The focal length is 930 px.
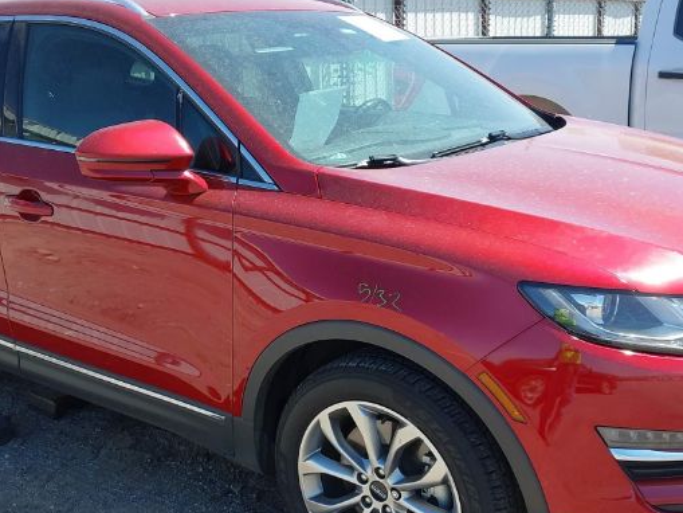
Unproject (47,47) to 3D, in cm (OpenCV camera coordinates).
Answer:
(-117, -83, 375)

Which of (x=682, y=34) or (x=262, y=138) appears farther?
(x=682, y=34)

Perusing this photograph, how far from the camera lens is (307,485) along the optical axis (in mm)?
3036

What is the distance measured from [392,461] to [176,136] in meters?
1.26

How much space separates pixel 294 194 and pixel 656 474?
53.8 inches

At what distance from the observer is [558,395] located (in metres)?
2.40

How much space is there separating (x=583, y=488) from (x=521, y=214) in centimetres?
78

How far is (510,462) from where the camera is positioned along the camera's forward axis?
2.53 meters

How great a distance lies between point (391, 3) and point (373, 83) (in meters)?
11.2

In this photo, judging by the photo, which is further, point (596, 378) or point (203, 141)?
point (203, 141)

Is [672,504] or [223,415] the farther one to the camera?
[223,415]

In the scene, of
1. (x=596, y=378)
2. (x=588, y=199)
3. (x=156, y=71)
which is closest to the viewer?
(x=596, y=378)

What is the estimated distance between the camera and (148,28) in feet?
11.2

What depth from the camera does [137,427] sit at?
4.28m

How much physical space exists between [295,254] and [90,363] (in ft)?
3.90

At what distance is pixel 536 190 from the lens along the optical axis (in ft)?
9.41

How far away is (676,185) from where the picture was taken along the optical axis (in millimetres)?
3041

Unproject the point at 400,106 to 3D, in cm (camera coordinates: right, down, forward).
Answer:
(23, -58, 365)

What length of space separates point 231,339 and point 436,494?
33.7 inches

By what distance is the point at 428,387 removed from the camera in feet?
8.71

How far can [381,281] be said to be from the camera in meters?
2.67

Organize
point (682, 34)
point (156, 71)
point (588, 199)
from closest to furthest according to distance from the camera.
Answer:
point (588, 199) < point (156, 71) < point (682, 34)

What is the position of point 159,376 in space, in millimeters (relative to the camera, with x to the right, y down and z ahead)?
(-667, 440, 3370)
